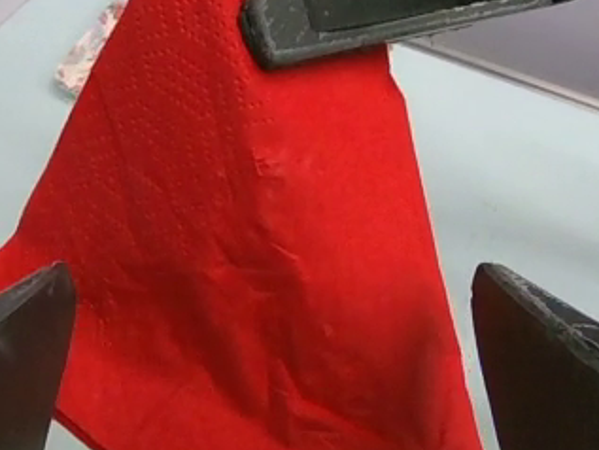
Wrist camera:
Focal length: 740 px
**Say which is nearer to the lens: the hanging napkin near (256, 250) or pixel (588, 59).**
Comparing the hanging napkin near (256, 250) and pixel (588, 59), the smaller distance from the camera belongs to the hanging napkin near (256, 250).

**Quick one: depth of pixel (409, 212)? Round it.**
Measured from the camera, pixel (409, 212) is 16 cm away.

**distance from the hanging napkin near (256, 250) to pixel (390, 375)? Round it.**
Pixel (390, 375) lies at a distance from the hanging napkin near (256, 250) of about 4 cm.

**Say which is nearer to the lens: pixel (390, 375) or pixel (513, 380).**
Of pixel (390, 375) and pixel (513, 380), the lower depth value goes to pixel (513, 380).

